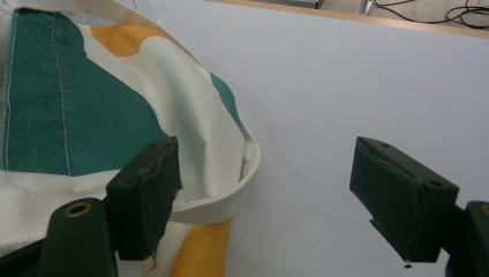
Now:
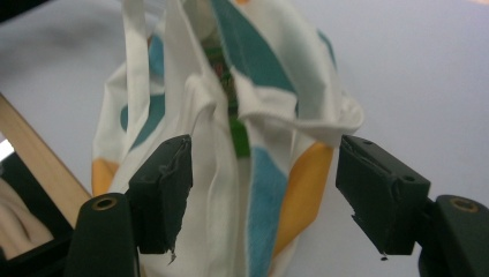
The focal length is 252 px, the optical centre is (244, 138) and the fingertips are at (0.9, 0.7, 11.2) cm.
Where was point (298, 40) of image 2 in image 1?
[181, 91]
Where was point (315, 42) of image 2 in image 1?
[199, 90]
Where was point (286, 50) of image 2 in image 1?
[174, 101]
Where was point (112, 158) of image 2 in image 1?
out of view
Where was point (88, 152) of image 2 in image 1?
out of view
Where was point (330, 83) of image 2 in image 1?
[211, 138]
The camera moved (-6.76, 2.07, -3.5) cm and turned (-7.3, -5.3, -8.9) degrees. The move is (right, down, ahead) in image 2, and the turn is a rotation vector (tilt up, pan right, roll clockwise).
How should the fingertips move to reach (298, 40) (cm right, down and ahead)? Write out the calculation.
Match in image 1: (181, 91)
Lens distortion: small
Corrected for the turn = (181, 91) rotated by (7.3, 5.3, 8.9) degrees = (214, 50)
Disparity in x = 214 − 298 = -84 px
Pixels from centre = 214 − 244 = -30 px
Depth = (focal length × move right − pixels from centre × move ahead) / disparity = (252 × (-6.76) − (-30) × (-3.5)) / (-84) = (-1703.52 − 105) / (-84) = -1808.52 / (-84) = 21.5 cm
Right of the camera = (x − centre x) × depth / focal length = (298 − 244) × 21.5 / 252 = 4.6 cm
Down from the camera = (y − centre y) × depth / focal length = (40 − 138) × 21.5 / 252 = -8.4 cm
Offset = (right, down, depth) − fingertips = (4.6, -8.4, 21.5) − (0.9, 0.7, 11.2) = (3.7, -9.1, 10.3) cm
If I closed now, would that point be between the fingertips? no
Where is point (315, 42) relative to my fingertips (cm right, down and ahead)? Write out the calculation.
Match in image 1: (199, 90)
Lens distortion: small
Corrected for the turn = (199, 90) rotated by (7.3, 5.3, 8.9) degrees = (232, 52)
Disparity in x = 232 − 315 = -83 px
Pixels from centre = 232 − 244 = -12 px
Depth = (focal length × move right − pixels from centre × move ahead) / disparity = (252 × (-6.76) − (-12) × (-3.5)) / (-83) = (-1703.52 − 42) / (-83) = -1745.52 / (-83) = 21.0 cm
Right of the camera = (x − centre x) × depth / focal length = (315 − 244) × 21.0 / 252 = 5.9 cm
Down from the camera = (y − centre y) × depth / focal length = (42 − 138) × 21.0 / 252 = -8.0 cm
Offset = (right, down, depth) − fingertips = (5.9, -8.0, 21.0) − (0.9, 0.7, 11.2) = (5.0, -8.7, 9.8) cm
If I closed now, would that point be between the fingertips? no
